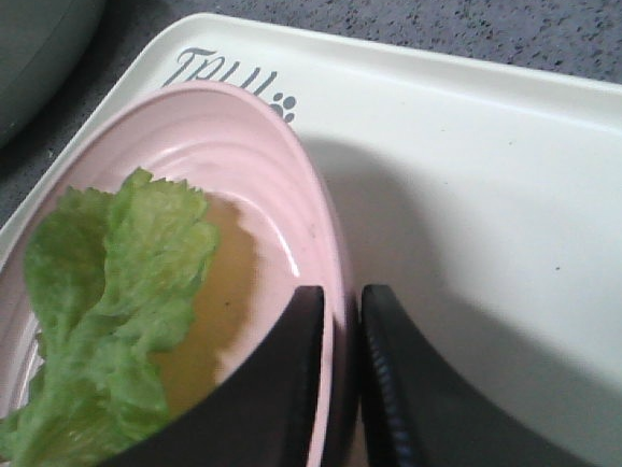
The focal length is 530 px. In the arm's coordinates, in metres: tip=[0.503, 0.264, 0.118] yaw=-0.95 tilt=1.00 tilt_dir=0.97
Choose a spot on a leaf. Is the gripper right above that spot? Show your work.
Leaf: pixel (118, 263)
Going straight down, the gripper lands at: (344, 324)
Gap right in the picture ≈ -0.092 m
Gap up in the picture ≈ 0.038 m
Picture right, in the arm's axes = (cos(yaw), sin(yaw)) = (cos(-0.95), sin(-0.95)) = (0.582, -0.813)
Picture up, in the arm's axes = (-sin(yaw), cos(yaw)) = (0.813, 0.582)
Move = gap right · picture right + gap up · picture up = -0.092 · (0.582, -0.813) + 0.038 · (0.813, 0.582) = (-0.023, 0.097) m
New position = tip + move = (0.503, 0.264) + (-0.023, 0.097) = (0.480, 0.361) m
Distance to move = √((-0.023)² + 0.097²) = 0.100 m
Lined up (within 0.02 m)? 0.100 ≥ 0.02, so no
